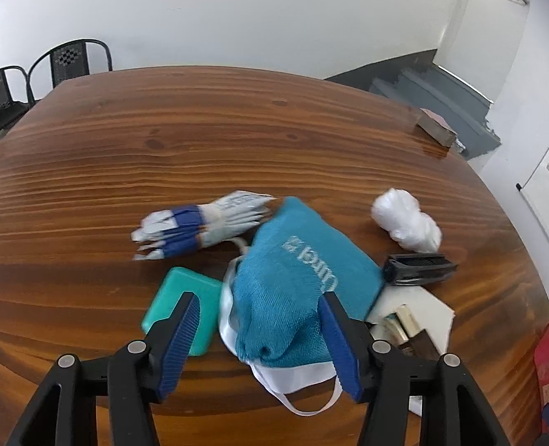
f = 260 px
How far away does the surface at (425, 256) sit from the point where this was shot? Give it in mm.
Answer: 201
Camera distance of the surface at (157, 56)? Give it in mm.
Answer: 1288
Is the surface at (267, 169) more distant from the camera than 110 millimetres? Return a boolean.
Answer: true
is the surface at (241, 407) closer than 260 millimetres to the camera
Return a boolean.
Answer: true
